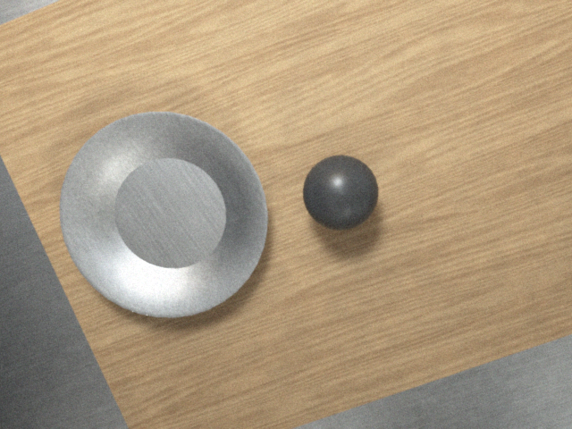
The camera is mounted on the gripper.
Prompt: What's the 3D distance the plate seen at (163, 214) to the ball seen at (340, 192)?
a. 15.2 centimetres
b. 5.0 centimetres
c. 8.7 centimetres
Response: a.

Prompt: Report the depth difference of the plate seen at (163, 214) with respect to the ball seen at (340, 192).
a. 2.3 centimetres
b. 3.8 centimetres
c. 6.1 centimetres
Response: c.

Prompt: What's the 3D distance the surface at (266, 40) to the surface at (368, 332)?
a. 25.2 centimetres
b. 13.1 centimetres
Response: a.

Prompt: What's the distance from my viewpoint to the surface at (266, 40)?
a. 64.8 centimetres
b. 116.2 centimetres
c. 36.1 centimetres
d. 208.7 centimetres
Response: c.

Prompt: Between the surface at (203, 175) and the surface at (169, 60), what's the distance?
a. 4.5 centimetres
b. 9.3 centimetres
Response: b.

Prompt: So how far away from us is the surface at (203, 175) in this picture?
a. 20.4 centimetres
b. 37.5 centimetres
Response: b.

